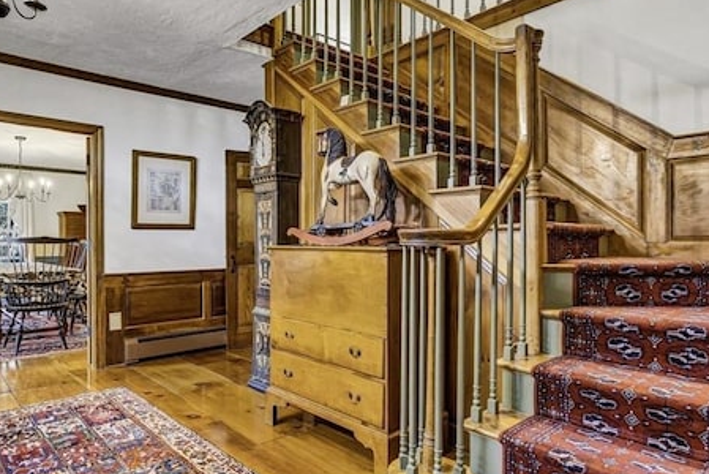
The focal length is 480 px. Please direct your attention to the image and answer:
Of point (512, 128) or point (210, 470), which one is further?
point (512, 128)

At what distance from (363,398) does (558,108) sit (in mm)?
2094

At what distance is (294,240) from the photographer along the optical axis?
3.35 m

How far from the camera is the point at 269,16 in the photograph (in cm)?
308

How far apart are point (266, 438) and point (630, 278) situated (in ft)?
6.45

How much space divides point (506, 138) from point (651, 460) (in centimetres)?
214

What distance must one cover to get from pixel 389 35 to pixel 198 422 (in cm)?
343

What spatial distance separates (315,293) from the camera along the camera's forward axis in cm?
259

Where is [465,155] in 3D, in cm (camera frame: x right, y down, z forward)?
(62, -47, 282)

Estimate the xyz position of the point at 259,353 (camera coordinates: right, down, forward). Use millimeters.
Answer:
(-685, 830, 3343)

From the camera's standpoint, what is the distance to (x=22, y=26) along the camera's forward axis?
9.94 ft

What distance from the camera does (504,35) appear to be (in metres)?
3.46

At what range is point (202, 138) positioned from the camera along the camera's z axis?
4.75 m

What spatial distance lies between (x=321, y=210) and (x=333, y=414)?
1241 millimetres

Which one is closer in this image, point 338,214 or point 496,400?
point 496,400

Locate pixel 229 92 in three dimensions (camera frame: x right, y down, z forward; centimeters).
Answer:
(-124, -142, 463)

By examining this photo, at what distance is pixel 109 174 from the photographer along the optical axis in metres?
4.09

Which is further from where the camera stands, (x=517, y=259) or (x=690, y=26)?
(x=690, y=26)

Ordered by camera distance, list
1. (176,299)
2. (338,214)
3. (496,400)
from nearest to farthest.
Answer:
1. (496,400)
2. (338,214)
3. (176,299)

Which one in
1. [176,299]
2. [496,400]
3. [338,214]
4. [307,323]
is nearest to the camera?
[496,400]

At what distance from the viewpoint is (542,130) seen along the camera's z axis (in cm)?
212

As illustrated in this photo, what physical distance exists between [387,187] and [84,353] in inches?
144

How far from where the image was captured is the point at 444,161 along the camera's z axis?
2.57 m
